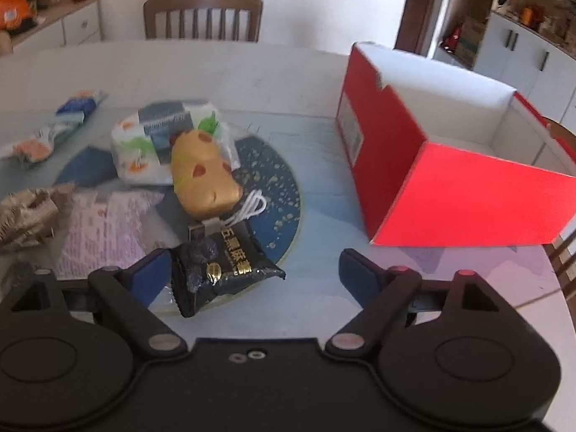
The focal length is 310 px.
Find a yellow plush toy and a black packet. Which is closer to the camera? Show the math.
Yellow plush toy: pixel (204, 179), depth ≈ 22.8 cm
Black packet: pixel (218, 265), depth ≈ 18.9 cm
Depths: 18.9 < 22.8
Closer to the camera: black packet
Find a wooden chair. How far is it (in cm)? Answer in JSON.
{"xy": [204, 16], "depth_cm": 108.4}
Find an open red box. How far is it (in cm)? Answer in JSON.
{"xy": [451, 187], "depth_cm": 19.5}
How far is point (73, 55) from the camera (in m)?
0.530
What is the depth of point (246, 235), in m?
0.209
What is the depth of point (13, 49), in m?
0.579
